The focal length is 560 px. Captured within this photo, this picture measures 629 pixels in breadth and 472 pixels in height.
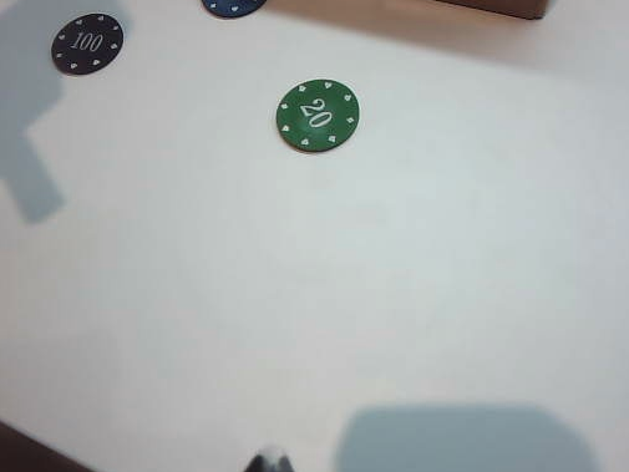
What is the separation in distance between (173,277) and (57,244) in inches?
2.32

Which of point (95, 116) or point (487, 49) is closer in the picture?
point (487, 49)

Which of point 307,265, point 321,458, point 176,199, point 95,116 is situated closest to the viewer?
point 321,458

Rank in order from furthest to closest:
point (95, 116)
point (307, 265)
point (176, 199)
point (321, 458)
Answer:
point (95, 116)
point (176, 199)
point (307, 265)
point (321, 458)

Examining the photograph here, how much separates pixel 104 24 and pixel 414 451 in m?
0.26

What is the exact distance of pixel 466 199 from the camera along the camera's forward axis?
23.5 cm

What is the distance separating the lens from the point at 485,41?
26.5 centimetres

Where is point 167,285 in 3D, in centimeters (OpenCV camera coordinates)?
(-6.2, 2.1, 24.1)

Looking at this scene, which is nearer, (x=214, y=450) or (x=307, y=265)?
(x=214, y=450)

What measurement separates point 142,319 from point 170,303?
13 mm

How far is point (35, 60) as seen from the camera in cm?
30.5

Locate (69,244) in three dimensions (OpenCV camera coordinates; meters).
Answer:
(-0.110, 0.004, 0.256)

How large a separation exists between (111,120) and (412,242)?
160 mm

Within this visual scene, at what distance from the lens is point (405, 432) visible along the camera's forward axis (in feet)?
0.67

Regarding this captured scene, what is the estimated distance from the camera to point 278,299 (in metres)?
0.23

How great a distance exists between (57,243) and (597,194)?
0.761 ft

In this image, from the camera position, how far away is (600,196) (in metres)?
0.23

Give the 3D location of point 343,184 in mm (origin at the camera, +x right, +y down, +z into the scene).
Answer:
(13, -22, 247)

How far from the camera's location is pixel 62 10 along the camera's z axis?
31.6 cm

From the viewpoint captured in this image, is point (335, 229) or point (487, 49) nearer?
point (335, 229)

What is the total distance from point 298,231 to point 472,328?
8.1 cm

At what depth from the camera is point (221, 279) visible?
23.8 centimetres

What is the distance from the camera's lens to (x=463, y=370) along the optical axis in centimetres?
20.9
